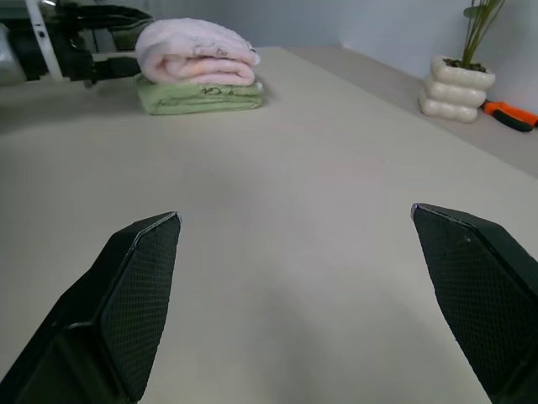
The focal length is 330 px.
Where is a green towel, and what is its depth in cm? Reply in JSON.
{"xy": [178, 98], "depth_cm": 43.9}
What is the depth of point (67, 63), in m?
0.357
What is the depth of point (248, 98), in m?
0.479
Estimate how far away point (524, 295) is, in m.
0.059
